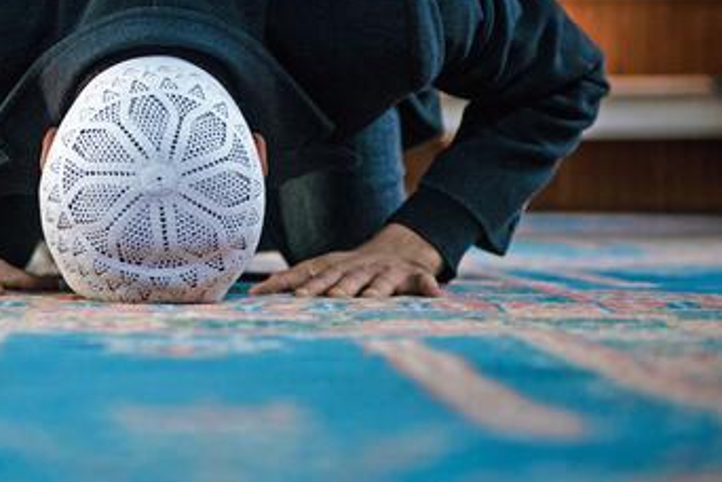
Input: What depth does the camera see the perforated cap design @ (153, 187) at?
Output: Roughly 6.7 ft.
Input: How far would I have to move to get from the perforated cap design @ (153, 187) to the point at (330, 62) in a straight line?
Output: Roughly 0.7 ft.
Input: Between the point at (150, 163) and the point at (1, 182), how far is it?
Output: Roughly 0.9 ft.
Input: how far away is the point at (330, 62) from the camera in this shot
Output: Roughly 7.1 ft.
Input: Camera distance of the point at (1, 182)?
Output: Roughly 7.5 ft.
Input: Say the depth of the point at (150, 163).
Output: Roughly 6.7 ft.
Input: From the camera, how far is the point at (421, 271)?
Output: Roughly 7.6 ft.
